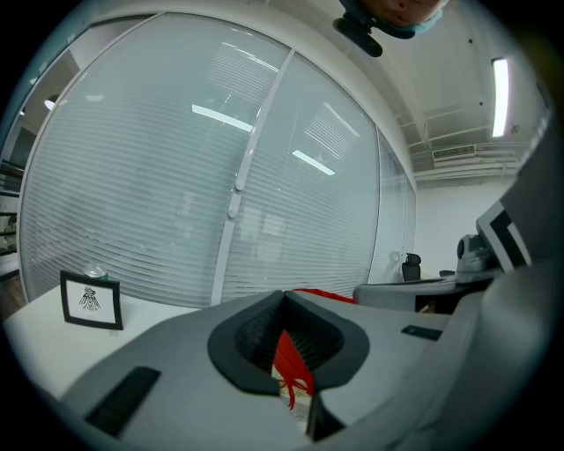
If I'm looking through this camera, how far away is the point at (173, 144)?
a) 0.317 m
b) 0.131 m
c) 0.204 m
a
What depth would a depth sensor at the camera report for the point at (207, 173)?
a) 0.380 m
b) 1.726 m
c) 0.810 m
d) 3.677 m
a
Which one is more distant from the lens: the point at (248, 151) or the point at (400, 208)?
a) the point at (248, 151)
b) the point at (400, 208)
b
Which of the point at (301, 148) or the point at (235, 181) is the shorter distance from the camera?
a) the point at (235, 181)
b) the point at (301, 148)
a
